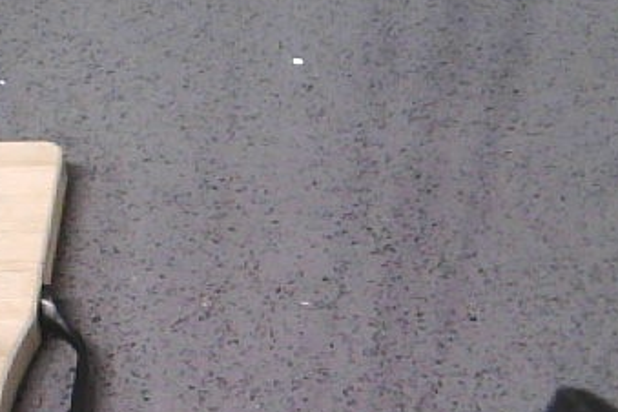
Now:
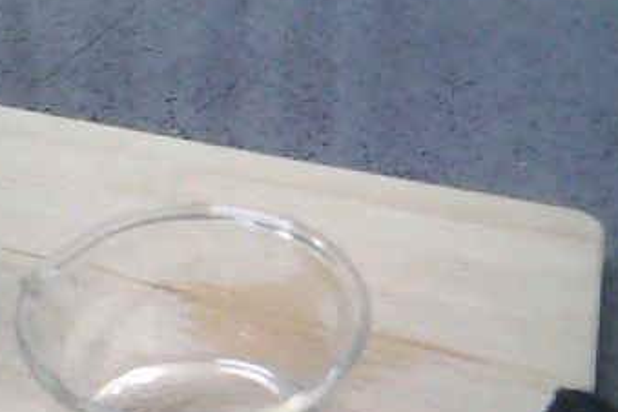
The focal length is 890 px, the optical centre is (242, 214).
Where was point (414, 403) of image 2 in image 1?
out of view
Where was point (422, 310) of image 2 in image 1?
out of view
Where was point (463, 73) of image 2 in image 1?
out of view
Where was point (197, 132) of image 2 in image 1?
out of view
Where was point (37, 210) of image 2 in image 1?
out of view
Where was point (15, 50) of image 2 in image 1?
out of view
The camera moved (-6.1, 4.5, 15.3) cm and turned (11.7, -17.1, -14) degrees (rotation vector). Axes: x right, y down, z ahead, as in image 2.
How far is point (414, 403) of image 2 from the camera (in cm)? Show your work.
Same point in image 1: out of view, so can't triangulate
Estimated depth: about 19.0 cm
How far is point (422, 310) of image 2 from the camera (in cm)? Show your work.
Same point in image 1: out of view, so can't triangulate
Estimated depth: about 21.5 cm
